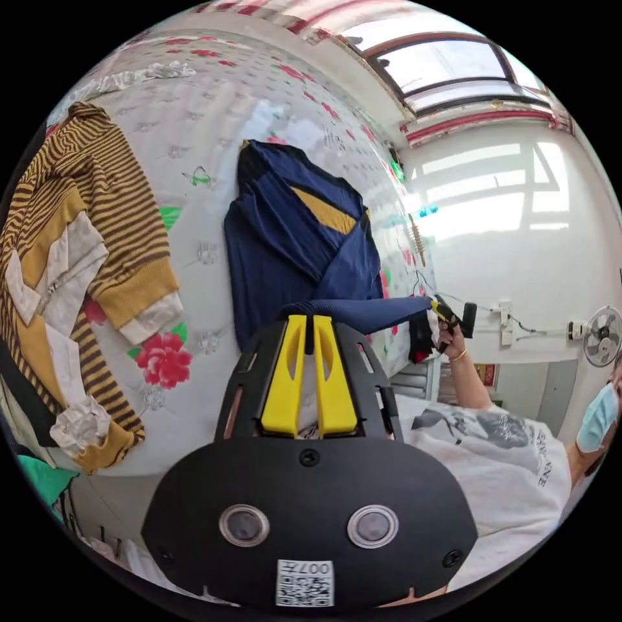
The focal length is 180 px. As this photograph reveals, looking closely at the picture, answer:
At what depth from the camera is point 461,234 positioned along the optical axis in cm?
99.8

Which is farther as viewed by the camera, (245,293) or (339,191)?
(339,191)

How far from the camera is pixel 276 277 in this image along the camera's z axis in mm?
302

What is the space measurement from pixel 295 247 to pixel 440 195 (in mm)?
1535

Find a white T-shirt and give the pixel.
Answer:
[492,453]

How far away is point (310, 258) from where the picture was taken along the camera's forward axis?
355 mm

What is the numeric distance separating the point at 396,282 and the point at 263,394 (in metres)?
0.761

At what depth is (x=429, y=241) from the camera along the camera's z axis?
1.190m

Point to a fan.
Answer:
[603,337]

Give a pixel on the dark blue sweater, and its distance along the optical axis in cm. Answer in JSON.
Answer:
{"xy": [291, 253], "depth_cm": 32.1}

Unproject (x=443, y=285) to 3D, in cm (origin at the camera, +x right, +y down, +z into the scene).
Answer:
(98.0, -23.1, 114.9)

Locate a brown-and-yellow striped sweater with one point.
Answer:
(97, 259)

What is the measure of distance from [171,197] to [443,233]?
1585 millimetres

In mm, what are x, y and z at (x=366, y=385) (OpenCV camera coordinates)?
(23, 30, 75)

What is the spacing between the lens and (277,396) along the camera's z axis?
0.070 m

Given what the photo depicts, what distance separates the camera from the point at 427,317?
703mm

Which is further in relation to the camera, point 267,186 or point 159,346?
point 267,186

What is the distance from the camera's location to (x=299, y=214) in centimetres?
34.8

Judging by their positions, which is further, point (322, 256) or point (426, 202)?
point (426, 202)

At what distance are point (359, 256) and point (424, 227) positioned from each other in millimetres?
1132

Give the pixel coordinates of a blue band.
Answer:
(369, 312)

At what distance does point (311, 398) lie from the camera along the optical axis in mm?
339

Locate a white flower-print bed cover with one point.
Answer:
(194, 162)
